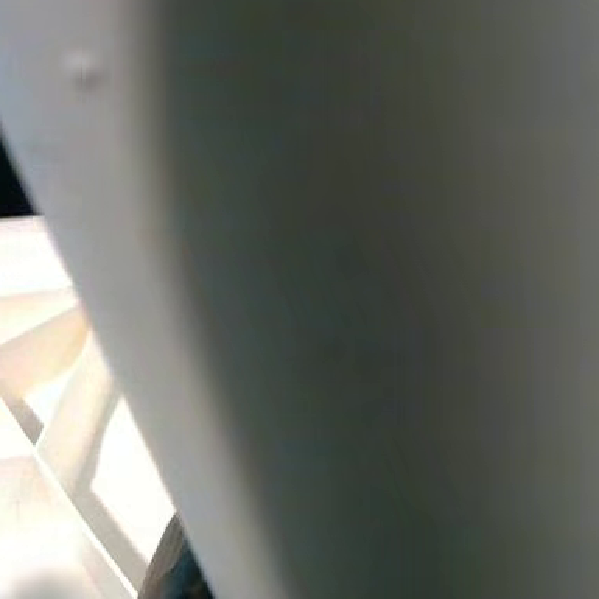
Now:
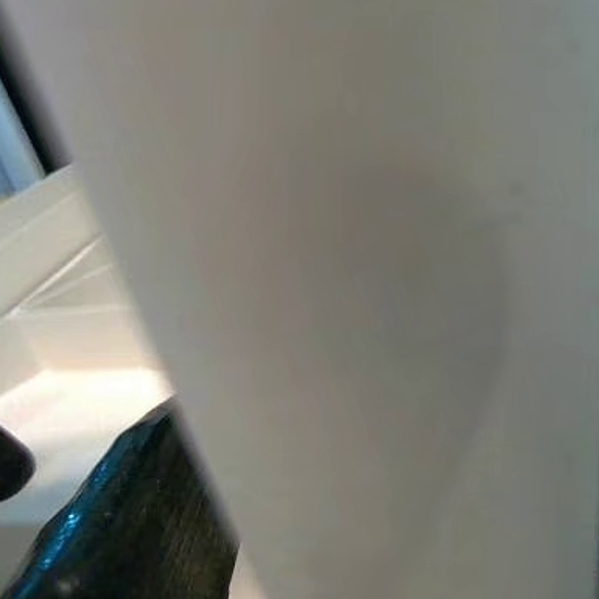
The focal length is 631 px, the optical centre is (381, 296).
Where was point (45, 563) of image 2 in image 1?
on the gripper
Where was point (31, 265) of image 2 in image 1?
out of view
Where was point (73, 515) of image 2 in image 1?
on the gripper
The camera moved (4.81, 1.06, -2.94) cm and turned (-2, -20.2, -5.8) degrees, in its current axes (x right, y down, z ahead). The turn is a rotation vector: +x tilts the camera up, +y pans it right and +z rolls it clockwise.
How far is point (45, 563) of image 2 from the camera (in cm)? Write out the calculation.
In image 1: it moves with the camera, so can't triangulate
Estimated depth ≈ 6.1 cm
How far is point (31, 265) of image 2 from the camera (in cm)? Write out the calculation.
In image 1: out of view, so can't triangulate
Estimated depth ≈ 38.3 cm
